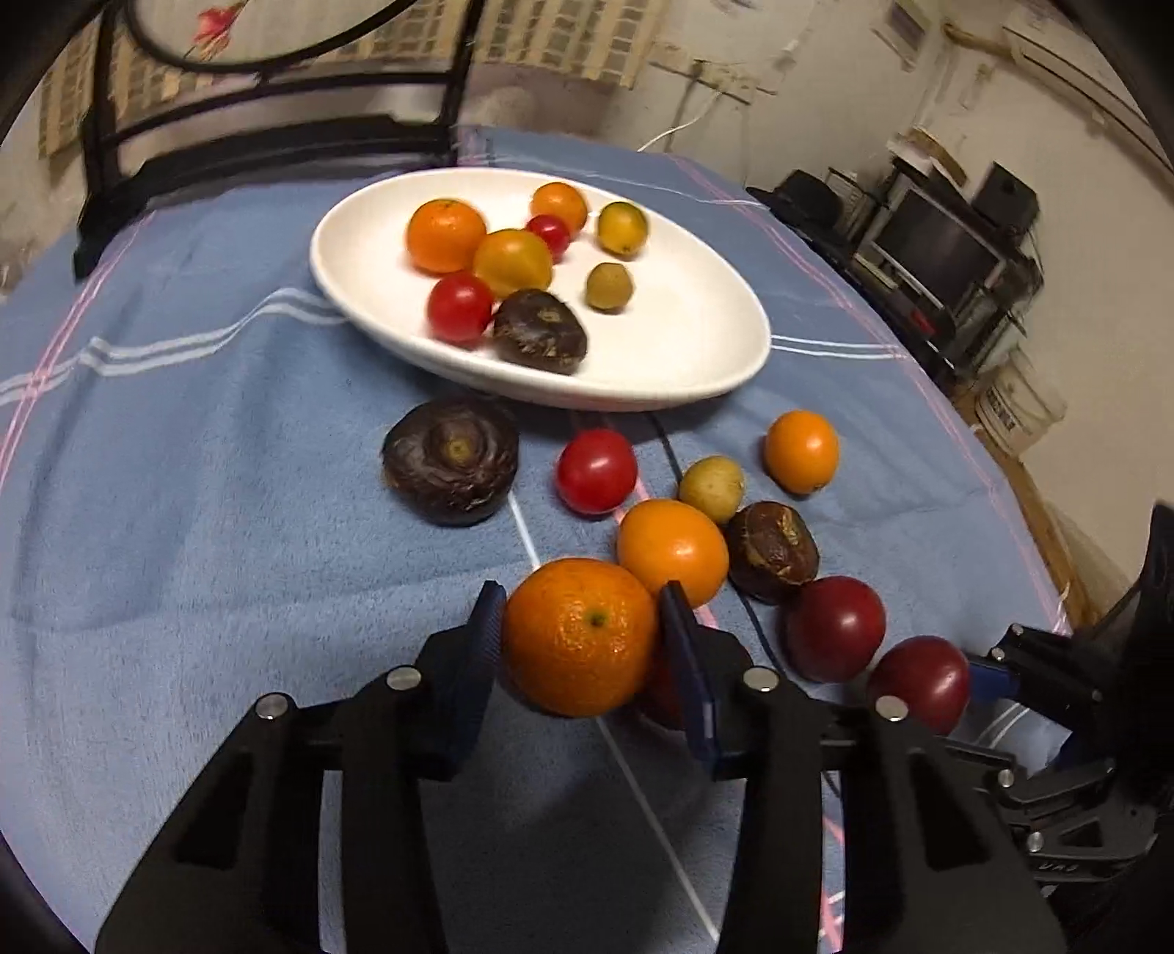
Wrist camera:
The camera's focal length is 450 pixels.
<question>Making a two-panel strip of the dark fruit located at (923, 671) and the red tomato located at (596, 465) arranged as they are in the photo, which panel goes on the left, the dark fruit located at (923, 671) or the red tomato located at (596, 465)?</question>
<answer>the red tomato</answer>
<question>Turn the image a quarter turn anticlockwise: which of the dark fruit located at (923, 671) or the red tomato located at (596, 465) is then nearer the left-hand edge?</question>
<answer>the red tomato</answer>
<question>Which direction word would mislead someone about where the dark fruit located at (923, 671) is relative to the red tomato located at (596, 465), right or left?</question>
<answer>left</answer>
